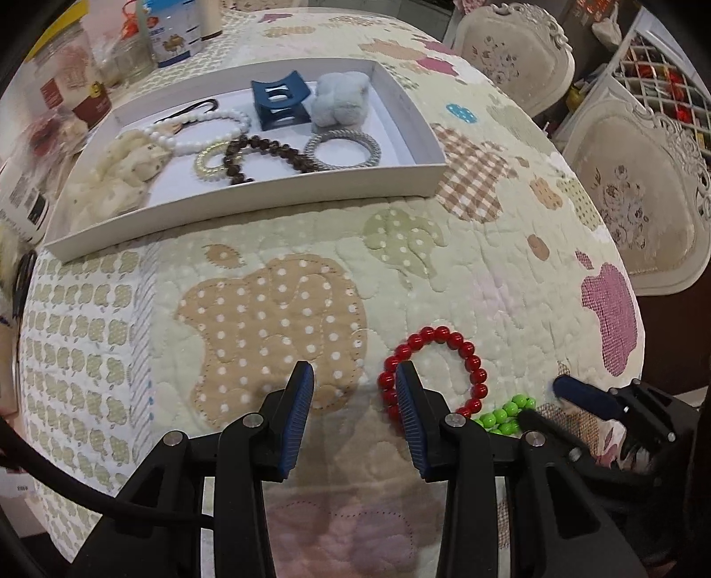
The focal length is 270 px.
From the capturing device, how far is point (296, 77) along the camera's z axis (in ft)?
0.628

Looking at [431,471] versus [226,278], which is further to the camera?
[226,278]

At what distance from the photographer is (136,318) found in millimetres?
136

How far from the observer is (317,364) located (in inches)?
5.67

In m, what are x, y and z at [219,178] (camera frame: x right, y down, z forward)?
(-0.103, -0.092, 0.175)

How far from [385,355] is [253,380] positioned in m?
0.075

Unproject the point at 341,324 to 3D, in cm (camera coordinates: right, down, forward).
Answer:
(-0.8, 1.4, 15.3)

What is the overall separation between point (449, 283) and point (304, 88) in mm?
204

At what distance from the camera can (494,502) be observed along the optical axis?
44 millimetres

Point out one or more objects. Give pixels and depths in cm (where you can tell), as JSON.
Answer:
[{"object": "green bead bracelet", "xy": [502, 415]}, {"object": "white tray", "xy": [266, 195], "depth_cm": 15.6}, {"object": "red bead bracelet", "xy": [472, 355]}]

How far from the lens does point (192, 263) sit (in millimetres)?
154

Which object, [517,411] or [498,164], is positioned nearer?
[517,411]

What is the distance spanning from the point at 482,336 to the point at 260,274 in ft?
0.474

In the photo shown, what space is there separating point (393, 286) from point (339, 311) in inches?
1.45

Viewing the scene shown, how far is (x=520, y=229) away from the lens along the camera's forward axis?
7.90 inches

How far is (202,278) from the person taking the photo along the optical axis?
151 millimetres

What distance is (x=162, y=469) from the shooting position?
0.168ft
